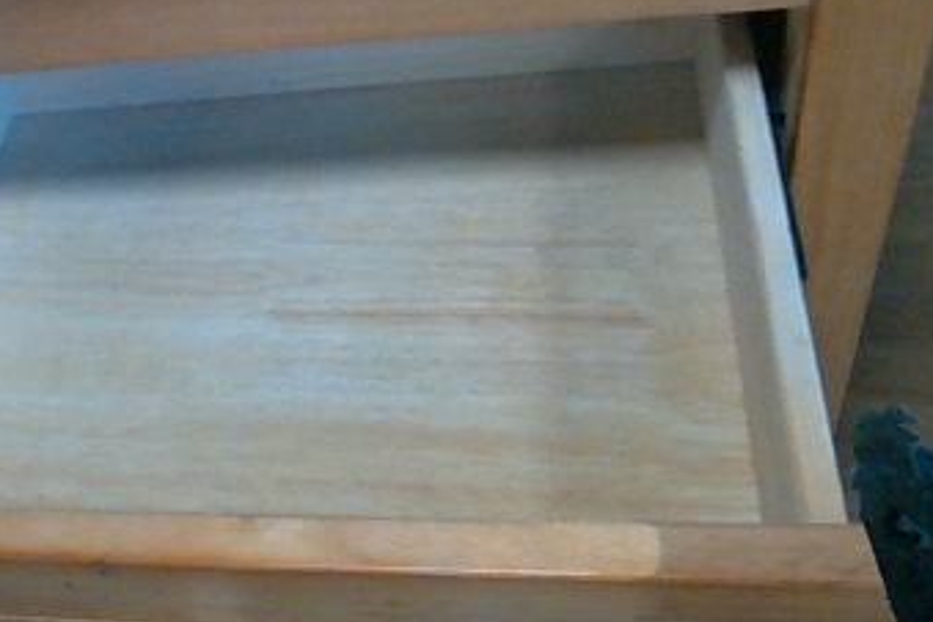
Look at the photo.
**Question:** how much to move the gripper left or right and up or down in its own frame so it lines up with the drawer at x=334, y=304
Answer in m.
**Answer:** You'd move 0.003 meters to the right and 0.175 meters down.

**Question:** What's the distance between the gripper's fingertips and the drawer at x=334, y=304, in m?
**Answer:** I estimate 0.330 meters.

